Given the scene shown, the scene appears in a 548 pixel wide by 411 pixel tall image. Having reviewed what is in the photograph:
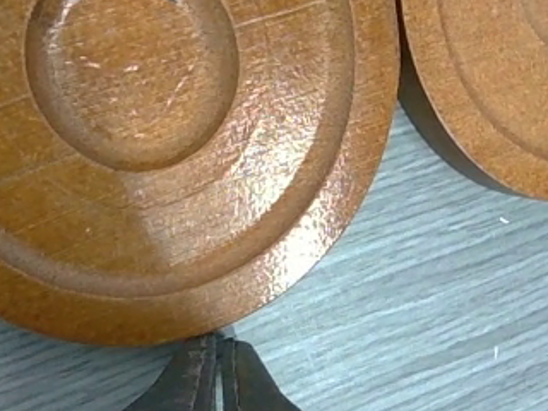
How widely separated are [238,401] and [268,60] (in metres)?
0.069

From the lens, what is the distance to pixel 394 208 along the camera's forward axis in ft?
0.537

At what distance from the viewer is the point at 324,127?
0.142 meters

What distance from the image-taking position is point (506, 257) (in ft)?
0.588

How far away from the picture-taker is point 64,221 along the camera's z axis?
12.4cm

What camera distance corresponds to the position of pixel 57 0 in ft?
0.398

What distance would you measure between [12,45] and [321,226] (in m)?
0.069

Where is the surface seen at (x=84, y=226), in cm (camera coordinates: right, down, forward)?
(-3.6, 0.4, 12.6)

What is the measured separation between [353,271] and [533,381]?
0.069m

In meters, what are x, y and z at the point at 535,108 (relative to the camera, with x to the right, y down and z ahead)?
(0.061, -0.022, 0.166)

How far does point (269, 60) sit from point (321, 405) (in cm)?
8.3

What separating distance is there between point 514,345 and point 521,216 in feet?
0.116

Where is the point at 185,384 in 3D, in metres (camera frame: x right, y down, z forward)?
(-0.015, 0.029, 0.108)

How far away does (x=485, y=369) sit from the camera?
0.596 feet

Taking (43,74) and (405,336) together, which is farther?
(405,336)

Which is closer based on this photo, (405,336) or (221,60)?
(221,60)

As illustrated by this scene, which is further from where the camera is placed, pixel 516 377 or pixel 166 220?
pixel 516 377

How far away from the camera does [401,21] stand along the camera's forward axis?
147mm

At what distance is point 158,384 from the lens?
0.352ft

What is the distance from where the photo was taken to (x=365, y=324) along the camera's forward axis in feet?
0.540

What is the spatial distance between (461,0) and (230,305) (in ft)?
0.273
